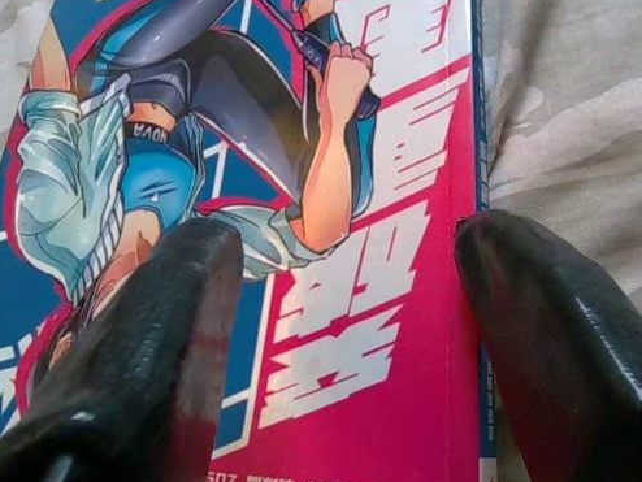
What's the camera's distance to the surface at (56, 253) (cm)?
15.3 centimeters.
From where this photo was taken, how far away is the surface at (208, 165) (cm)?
14.9 centimeters.
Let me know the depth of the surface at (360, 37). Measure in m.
0.147 meters.
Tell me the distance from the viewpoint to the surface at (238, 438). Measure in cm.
11.7 centimeters.
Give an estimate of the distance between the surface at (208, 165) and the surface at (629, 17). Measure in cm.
11.7 centimeters.
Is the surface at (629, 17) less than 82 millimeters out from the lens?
No.
